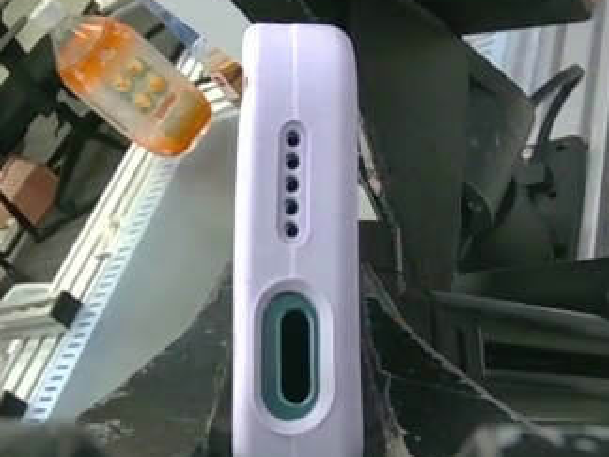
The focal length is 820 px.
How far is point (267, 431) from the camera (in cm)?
7.8
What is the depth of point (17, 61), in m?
2.820
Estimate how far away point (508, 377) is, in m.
0.172
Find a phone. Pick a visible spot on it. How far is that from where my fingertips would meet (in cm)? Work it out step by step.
Where the fingertips would meet: at (303, 276), depth ~ 15.0 cm
Phone: at (296, 196), depth ~ 8.8 cm
Forward = object depth - fingertip depth = 8.8 - 15.0 = -6.2 cm
Right of the fingertips ~ 0.0 cm
Down from the fingertips ~ -1.6 cm
Total distance = sqrt(forward**2 + right**2 + down**2) = sqrt((-6.2)**2 + 0.0**2 + (-1.6)**2) = 6.4 cm
